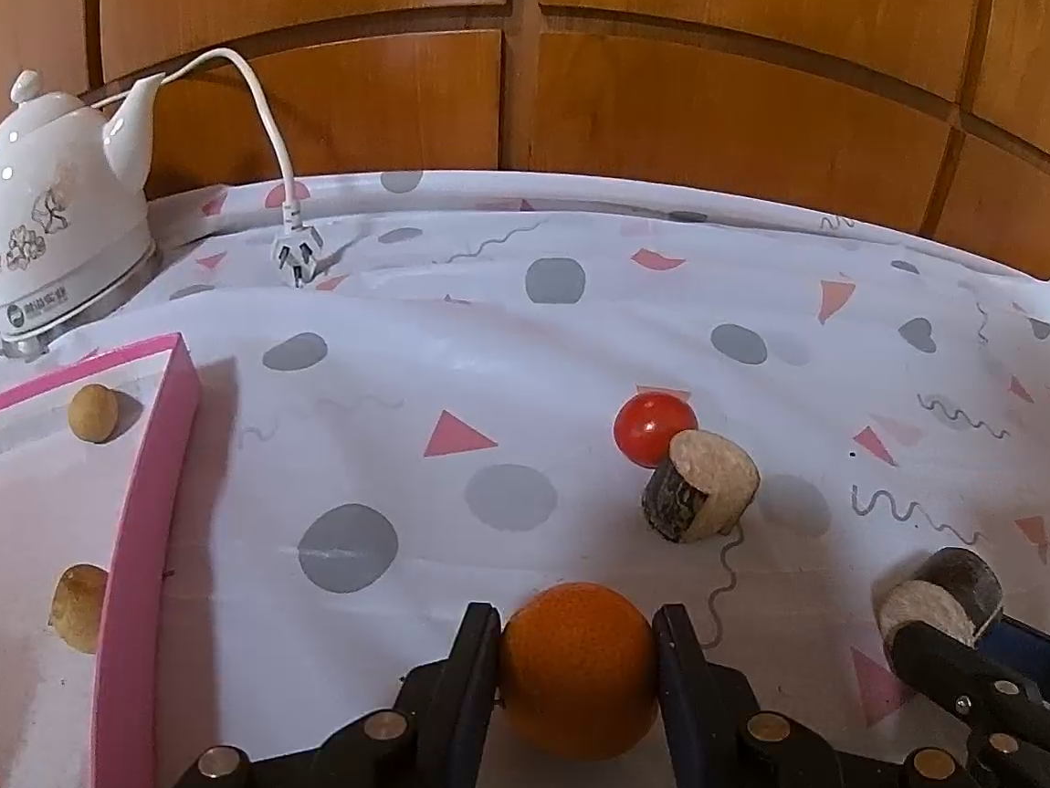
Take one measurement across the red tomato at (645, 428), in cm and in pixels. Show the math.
Actual span ≈ 3.1 cm
Endpoints: (620, 452), (681, 394)
Span in the image = sqrt((681 - 620)^2 + (452 - 394)^2) = 84 px
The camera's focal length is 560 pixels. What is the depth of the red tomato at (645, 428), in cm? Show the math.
Distance = focal length * actual span / span in the image = 560 * 3.1 / 84 = 20.7 cm
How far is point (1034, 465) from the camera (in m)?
0.234
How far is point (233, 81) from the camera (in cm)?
30.1
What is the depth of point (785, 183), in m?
0.399
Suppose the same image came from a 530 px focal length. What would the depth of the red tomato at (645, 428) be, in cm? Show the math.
Distance = focal length * actual span / span in the image = 530 * 3.1 / 84 = 19.6 cm
